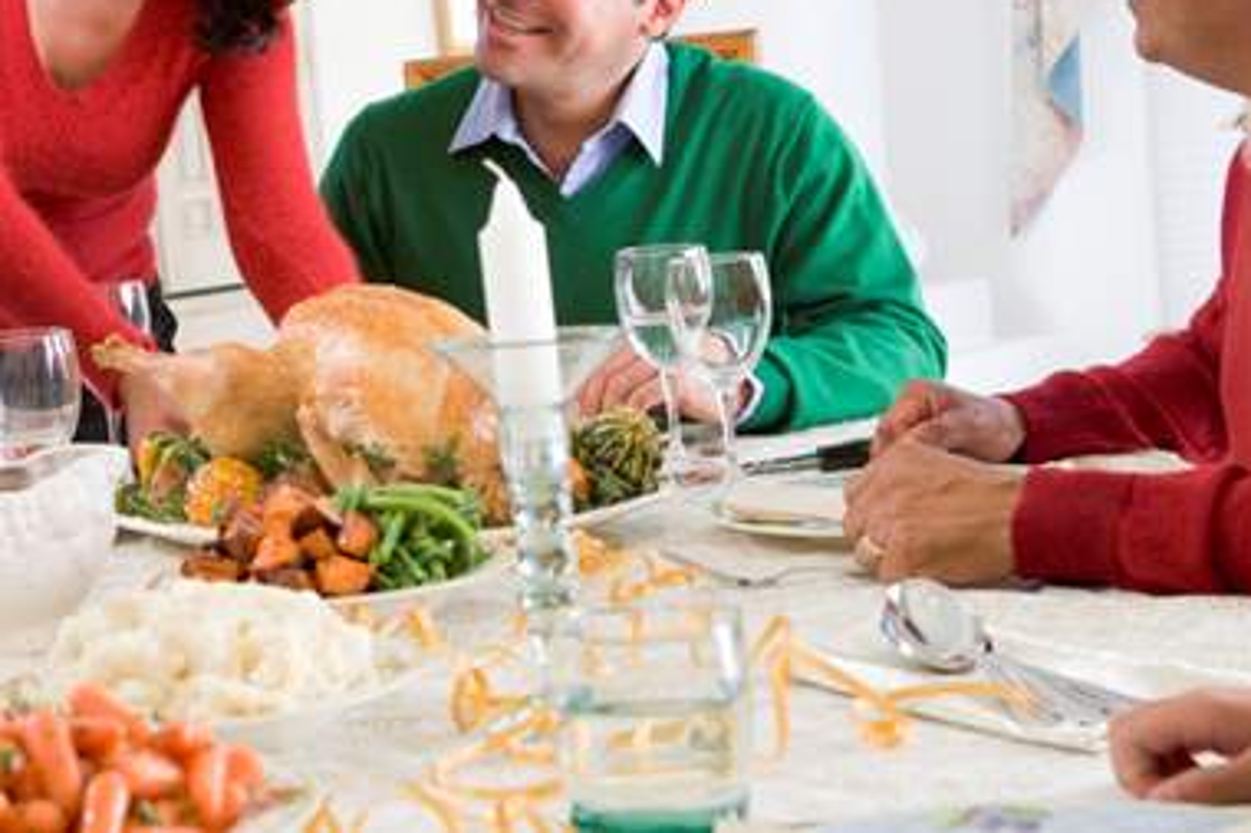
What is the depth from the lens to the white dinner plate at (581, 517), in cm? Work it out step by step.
Opposite edges: (488, 540), (678, 497)
Physical size across the view ≈ 14.5 cm
Apparent size = √((678 − 488)² + (540 − 497)²) = 195 px
Focal length ≈ 2480 px
Depth = focal length × physical size / apparent size = 2480 × 14.5 / 195 = 184.4 cm
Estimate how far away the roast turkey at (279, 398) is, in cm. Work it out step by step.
Opposite edges: (100, 357), (492, 424)
Physical size across the view ≈ 29.8 cm
Apparent size = √((492 − 100)² + (424 − 357)²) = 398 px
Depth = focal length × physical size / apparent size = 2480 × 29.8 / 398 = 185.7 cm
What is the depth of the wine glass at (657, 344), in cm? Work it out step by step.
Opposite edges: (670, 243), (670, 479)
Physical size across the view ≈ 17.8 cm
Apparent size = 479 − 243 = 236 px
Depth = focal length × physical size / apparent size = 2480 × 17.8 / 236 = 187.1 cm
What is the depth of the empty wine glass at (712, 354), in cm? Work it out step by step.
Opposite edges: (718, 253), (718, 485)
Physical size across the view ≈ 17.5 cm
Apparent size = 485 − 253 = 232 px
Depth = focal length × physical size / apparent size = 2480 × 17.5 / 232 = 187.1 cm
